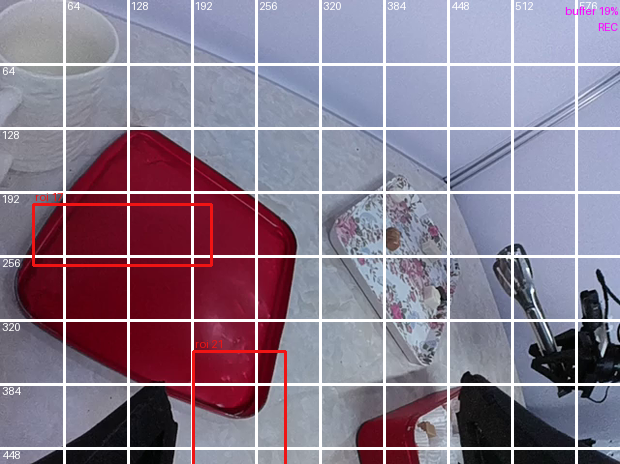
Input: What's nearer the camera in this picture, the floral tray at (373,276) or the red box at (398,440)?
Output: red box
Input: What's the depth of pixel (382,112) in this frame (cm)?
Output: 62.6
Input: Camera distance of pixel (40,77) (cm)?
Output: 12.8
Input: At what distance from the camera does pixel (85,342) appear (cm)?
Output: 16.6
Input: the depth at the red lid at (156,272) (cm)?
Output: 22.3
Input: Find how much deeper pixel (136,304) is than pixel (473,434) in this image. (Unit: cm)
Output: 12.1
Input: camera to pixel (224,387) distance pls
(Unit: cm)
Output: 21.8
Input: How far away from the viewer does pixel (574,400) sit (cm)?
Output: 59.9
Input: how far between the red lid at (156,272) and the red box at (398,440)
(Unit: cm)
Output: 23.3
